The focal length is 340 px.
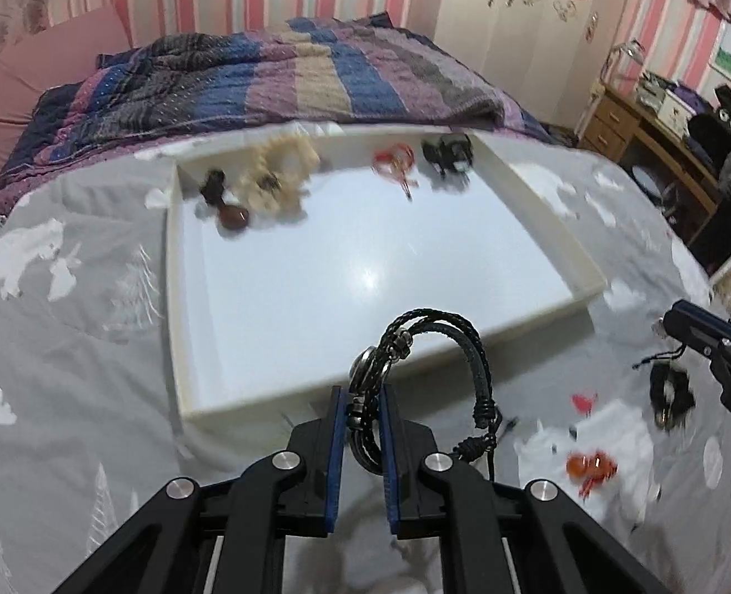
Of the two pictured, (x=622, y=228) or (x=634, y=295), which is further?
(x=622, y=228)

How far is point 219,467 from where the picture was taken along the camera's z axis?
162 millimetres

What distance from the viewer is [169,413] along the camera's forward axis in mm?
174

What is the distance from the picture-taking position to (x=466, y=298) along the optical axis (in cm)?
25.4

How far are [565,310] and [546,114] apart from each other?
9.704 ft

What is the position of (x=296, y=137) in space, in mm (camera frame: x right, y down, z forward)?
(-63, -149, 292)

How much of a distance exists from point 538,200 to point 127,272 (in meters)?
0.38

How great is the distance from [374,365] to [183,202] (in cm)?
25.7

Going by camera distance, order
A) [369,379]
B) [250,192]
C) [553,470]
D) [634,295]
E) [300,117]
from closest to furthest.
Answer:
[369,379], [553,470], [250,192], [634,295], [300,117]

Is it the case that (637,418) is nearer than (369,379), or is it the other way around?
(369,379)

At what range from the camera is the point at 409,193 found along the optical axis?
1.049ft

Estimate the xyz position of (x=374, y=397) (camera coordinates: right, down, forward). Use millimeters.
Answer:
(3, 35, 114)

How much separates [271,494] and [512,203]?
1.153 feet

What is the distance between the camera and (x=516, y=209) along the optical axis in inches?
12.86

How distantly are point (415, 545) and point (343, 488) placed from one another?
0.174 feet

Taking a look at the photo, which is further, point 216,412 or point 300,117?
point 300,117

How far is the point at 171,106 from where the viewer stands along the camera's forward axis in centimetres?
86.8

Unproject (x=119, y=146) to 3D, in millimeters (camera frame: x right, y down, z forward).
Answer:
(-769, -487, 798)

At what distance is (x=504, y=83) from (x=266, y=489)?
9.312 ft

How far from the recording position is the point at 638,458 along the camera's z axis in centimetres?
18.8

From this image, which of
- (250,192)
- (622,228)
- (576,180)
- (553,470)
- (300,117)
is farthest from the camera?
(300,117)

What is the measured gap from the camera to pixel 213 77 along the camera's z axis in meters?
1.03

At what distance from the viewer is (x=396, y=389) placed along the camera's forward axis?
0.20 meters
